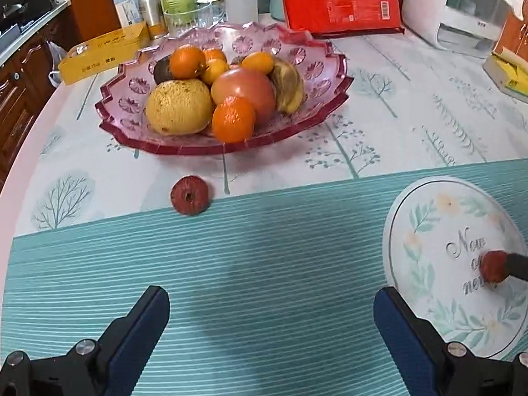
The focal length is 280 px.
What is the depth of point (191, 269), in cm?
22.3
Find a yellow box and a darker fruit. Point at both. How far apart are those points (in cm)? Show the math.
Yellow box: at (101, 52), depth ~ 38.7 cm
Darker fruit: at (190, 194), depth ~ 23.1 cm
Gap in the image plane ~ 37.3 cm
Depth gap = 38.7 - 23.1 = 15.6 cm
Straight-line distance = sqrt(gap in the image plane**2 + depth gap**2) = sqrt(37.3**2 + 15.6**2) = 40.4 cm
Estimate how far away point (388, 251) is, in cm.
22.9
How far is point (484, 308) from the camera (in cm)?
19.4
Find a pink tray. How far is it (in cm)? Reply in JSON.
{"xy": [324, 68], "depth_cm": 28.9}
